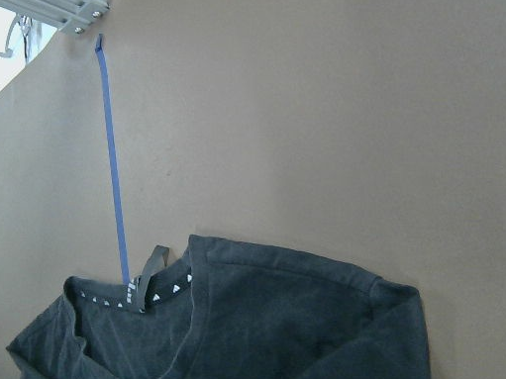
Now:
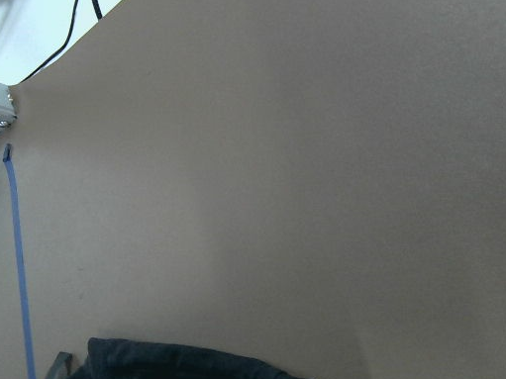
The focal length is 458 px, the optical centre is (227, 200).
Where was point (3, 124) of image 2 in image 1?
[96, 14]
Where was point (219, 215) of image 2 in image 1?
[309, 100]
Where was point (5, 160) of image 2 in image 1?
[97, 50]
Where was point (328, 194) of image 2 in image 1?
[423, 79]
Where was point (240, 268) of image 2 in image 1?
[326, 150]
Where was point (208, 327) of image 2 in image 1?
[290, 203]
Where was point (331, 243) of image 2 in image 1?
[420, 126]
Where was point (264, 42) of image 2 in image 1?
out of view
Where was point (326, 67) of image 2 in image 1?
out of view
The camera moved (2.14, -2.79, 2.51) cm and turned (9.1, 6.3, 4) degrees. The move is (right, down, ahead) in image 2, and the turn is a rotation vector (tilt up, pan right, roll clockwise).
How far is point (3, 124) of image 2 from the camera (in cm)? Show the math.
Match in image 1: (96, 14)
Lens distortion: small
Without the rotation = (96, 14) rotated by (-9.1, -6.3, -4) degrees = (37, 100)
Shift in x = 37 − 3 = 34 px
Pixels from centre = 37 − 227 = -190 px
Depth = (focal length × move right − pixels from centre × move ahead) ÷ shift = (458 × 2.14 − (-190) × 2.51) ÷ 34 = (980.12 − (-476.9)) ÷ 34 = 1457.02 ÷ 34 = 42.9 cm
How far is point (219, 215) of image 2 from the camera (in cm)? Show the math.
Match in image 1: (309, 100)
Lens distortion: small
Without the rotation = (309, 100) rotated by (-9.1, -6.3, -4) degrees = (252, 172)
Shift in y = 172 − 215 = -43 px
Pixels from centre = 172 − 200 = -28 px
Depth = (focal length × move down − pixels from centre × move ahead) ÷ shift = (458 × (-2.79) − (-28) × 2.51) ÷ (-43) = (-1277.82 − (-70.28)) ÷ (-43) = -1207.54 ÷ (-43) = 28.1 cm
